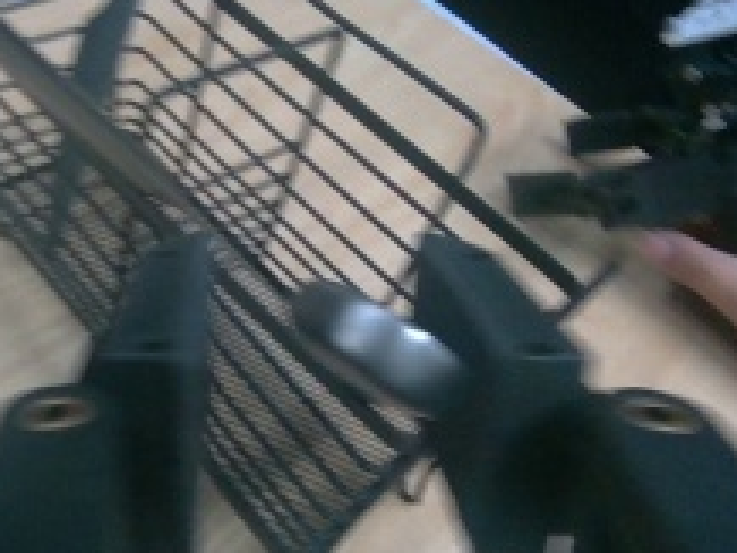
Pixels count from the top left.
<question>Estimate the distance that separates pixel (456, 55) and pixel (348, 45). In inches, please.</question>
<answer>3.2 in</answer>
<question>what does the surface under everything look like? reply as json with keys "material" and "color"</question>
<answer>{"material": "wood or wood-look", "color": "light tan"}</answer>
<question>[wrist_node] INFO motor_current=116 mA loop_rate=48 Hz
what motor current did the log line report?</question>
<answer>the log line reported a motor current of 116 mA.</answer>
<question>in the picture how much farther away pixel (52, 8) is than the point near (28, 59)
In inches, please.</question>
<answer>11.6 in</answer>
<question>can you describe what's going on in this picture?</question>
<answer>a dark two-jawed gripper is reaching in from the bottom, with a shiny, rounded metal object between its jaws. behind it is a black wire rack or basket on a pale wooden surface. the shot is blurry, and a bit of someone's hand shows at the right edge near some dark equipment.</answer>
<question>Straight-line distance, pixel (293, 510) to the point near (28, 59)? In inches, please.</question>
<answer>8.0 in</answer>
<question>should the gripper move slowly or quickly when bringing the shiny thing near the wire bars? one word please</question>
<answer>slowly</answer>
